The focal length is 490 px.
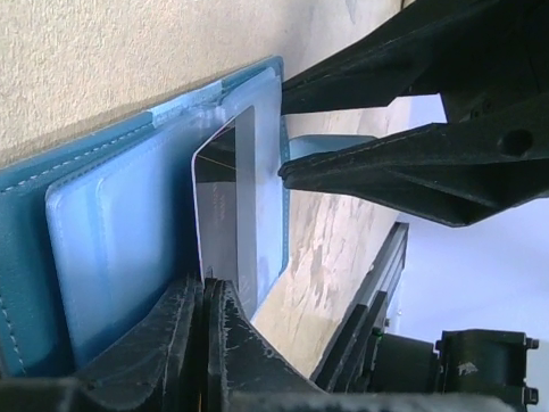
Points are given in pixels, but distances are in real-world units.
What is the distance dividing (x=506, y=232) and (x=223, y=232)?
654 mm

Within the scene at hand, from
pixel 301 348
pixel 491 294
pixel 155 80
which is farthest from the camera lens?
pixel 491 294

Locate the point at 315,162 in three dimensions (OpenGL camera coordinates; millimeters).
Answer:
(15, 16, -187)

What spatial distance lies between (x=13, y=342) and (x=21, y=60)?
5.5 cm

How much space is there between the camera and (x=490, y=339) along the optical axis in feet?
1.494

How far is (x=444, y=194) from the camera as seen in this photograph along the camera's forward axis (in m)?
0.205

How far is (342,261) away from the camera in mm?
392

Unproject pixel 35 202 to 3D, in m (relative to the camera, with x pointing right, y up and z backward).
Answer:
(-0.048, 0.001, -0.094)

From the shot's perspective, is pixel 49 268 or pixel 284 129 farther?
pixel 284 129

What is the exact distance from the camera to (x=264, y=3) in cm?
19.4

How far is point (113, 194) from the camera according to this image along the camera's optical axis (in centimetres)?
11.0

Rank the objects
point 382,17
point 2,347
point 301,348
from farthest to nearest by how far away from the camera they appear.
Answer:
point 382,17
point 301,348
point 2,347

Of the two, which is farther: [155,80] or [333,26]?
[333,26]

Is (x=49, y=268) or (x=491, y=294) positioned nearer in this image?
(x=49, y=268)

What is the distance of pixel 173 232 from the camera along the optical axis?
137mm

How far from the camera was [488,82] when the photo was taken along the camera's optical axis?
20.3 centimetres

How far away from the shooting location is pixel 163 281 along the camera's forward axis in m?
0.134

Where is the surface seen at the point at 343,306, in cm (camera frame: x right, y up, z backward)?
(5.8, -8.5, -42.3)

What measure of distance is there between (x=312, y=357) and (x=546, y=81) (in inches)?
9.17

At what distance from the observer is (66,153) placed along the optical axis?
102 millimetres

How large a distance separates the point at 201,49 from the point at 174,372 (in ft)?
0.352

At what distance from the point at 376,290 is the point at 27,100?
0.520 metres
